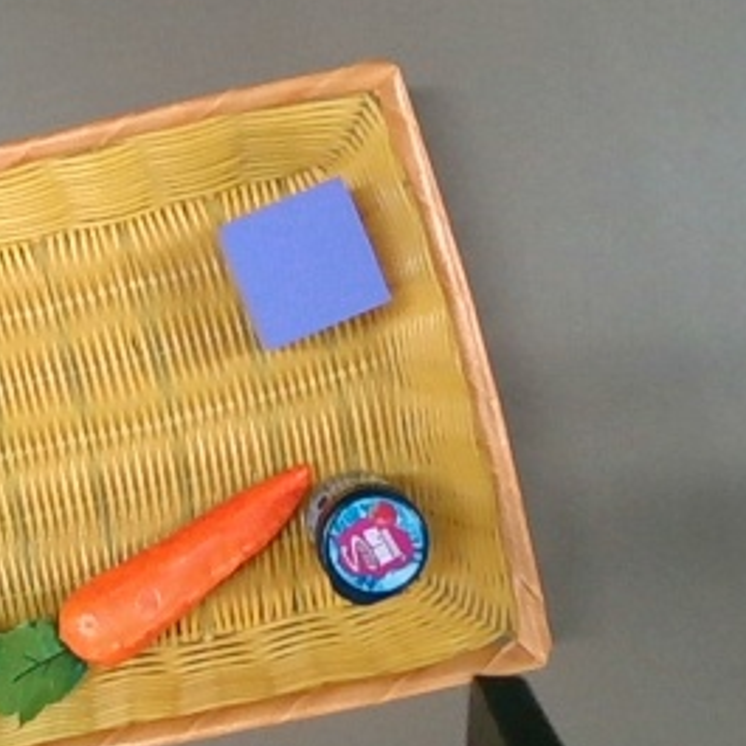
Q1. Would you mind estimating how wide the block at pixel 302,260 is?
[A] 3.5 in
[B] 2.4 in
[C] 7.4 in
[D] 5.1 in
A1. [B] 2.4 in

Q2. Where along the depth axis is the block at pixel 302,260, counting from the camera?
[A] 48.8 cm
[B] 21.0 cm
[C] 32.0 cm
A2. [A] 48.8 cm

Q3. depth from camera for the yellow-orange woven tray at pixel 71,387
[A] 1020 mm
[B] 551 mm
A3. [B] 551 mm

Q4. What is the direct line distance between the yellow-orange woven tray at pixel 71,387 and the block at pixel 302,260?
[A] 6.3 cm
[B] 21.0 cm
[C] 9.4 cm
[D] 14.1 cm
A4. [D] 14.1 cm

